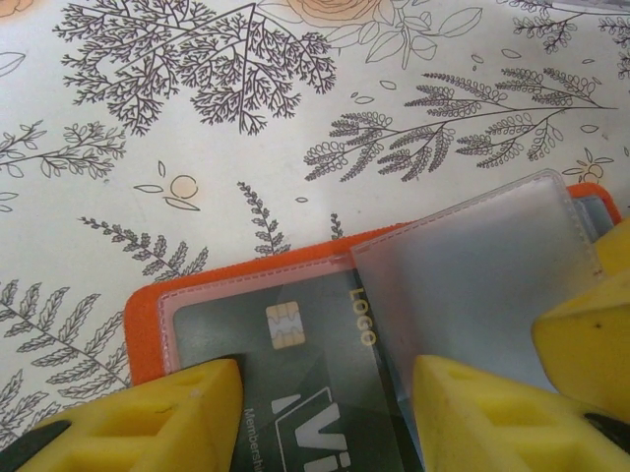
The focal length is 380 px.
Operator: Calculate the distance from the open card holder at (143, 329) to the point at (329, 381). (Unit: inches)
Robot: 2 inches
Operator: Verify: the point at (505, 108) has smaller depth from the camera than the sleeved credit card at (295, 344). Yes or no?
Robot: no
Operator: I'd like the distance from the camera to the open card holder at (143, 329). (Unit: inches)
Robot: 4 inches
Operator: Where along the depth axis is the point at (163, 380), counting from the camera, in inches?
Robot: 3 inches
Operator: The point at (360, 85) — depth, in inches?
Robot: 5 inches
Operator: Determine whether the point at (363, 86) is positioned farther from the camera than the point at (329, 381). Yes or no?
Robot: yes
